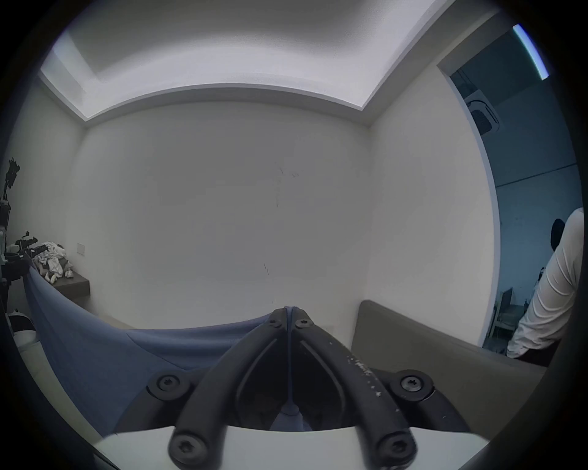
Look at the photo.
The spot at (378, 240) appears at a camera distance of 104.1 cm.
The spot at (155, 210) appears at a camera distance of 90.8 cm.
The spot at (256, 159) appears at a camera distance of 103.6 cm.
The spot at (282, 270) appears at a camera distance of 101.7 cm.
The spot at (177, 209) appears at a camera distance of 93.5 cm.
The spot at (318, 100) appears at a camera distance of 101.5 cm.
